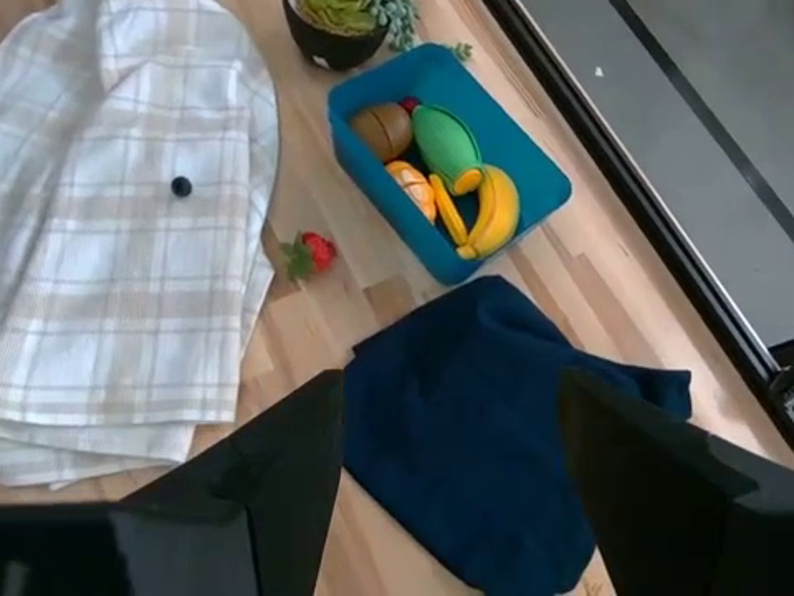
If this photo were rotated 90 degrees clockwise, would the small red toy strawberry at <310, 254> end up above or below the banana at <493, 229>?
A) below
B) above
B
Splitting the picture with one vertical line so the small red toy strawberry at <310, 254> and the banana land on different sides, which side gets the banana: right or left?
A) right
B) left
A
